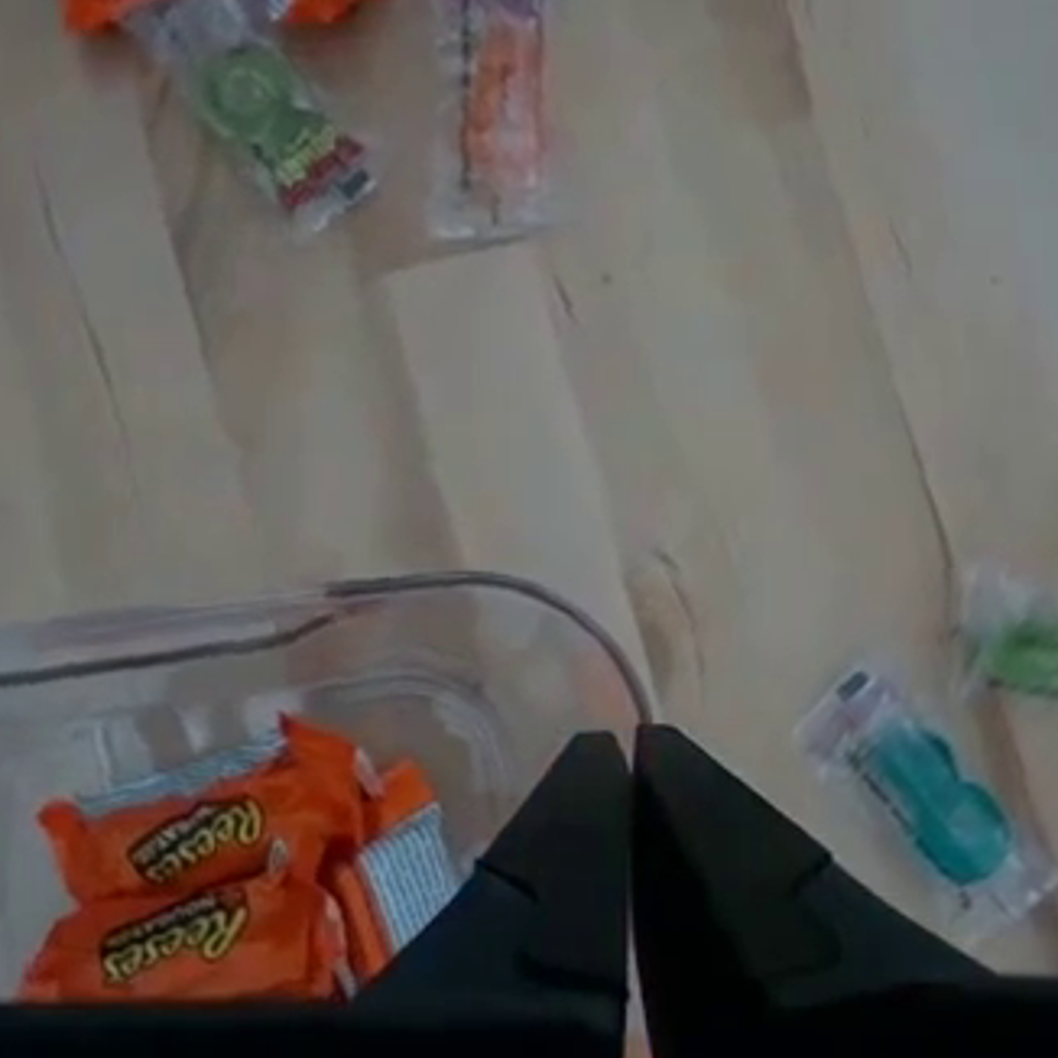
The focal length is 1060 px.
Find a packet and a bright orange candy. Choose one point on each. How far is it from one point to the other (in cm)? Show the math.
Packet: pixel (868, 744), depth ~ 28.2 cm
Bright orange candy: pixel (248, 942), depth ~ 22.8 cm
Offset in the image plane ~ 15.6 cm
Depth offset = 28.2 - 22.8 = 5.4 cm
Distance = sqrt(offset in the image plane**2 + depth offset**2) = sqrt(15.6**2 + 5.4**2) = 16.5 cm
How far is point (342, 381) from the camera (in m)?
0.280
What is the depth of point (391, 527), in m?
0.277
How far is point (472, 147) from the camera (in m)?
0.290
